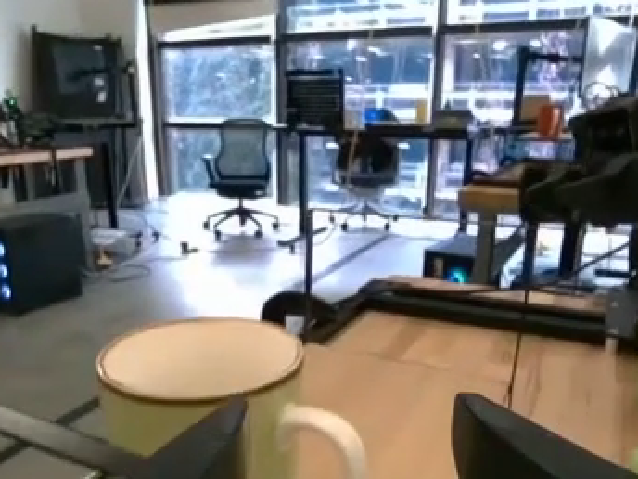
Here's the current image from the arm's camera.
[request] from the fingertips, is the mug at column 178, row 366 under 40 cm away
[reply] yep
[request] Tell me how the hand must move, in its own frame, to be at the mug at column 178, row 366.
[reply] left by 6.4 cm, down by 6.1 cm, forward by 15.8 cm
